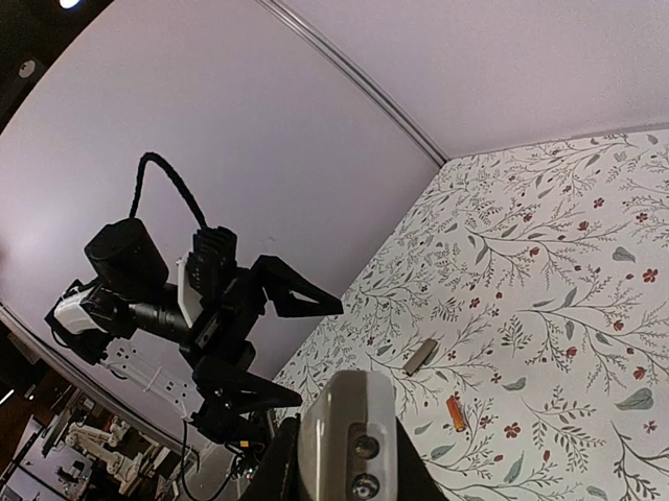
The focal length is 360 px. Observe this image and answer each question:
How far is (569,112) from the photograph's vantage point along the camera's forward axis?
467mm

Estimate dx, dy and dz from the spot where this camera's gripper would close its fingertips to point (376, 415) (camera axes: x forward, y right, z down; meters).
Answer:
(-0.025, 0.007, -0.018)

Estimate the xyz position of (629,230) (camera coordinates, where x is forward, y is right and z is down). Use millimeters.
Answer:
(297, 320, -21)

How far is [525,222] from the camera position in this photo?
464 millimetres

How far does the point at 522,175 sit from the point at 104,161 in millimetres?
855

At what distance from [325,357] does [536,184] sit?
49.1 cm

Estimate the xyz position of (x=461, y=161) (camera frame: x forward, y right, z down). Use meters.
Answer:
(0.782, 0.293, -0.206)

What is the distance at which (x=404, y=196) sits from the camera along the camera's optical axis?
0.892m

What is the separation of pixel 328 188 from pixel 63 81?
0.721m

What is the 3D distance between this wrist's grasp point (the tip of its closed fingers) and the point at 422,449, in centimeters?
31.9

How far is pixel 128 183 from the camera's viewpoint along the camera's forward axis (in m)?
0.699

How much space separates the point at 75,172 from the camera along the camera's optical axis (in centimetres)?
65.6

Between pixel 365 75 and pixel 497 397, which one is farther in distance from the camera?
pixel 365 75

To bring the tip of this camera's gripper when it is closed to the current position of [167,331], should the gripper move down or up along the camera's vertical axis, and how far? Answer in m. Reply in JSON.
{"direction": "down", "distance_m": 0.023}

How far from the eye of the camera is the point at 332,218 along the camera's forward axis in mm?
844

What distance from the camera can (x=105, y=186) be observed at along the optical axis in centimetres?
68.2

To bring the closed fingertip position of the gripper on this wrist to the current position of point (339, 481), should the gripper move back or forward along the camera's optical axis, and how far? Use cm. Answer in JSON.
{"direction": "back", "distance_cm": 3.5}

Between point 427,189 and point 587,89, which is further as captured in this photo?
point 427,189

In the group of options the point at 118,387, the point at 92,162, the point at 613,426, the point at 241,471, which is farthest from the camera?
the point at 118,387

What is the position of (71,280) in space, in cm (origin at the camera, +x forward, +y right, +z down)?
(67.1, -61.5, 7.1)

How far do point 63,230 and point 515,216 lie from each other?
91.8 centimetres

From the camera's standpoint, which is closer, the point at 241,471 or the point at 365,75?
the point at 241,471

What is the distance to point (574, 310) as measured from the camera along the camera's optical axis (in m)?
0.308

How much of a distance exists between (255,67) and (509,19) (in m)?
0.573

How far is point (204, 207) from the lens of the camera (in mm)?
757

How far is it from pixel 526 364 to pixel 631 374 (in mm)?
117

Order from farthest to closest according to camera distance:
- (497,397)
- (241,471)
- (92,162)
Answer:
(92,162) > (241,471) > (497,397)
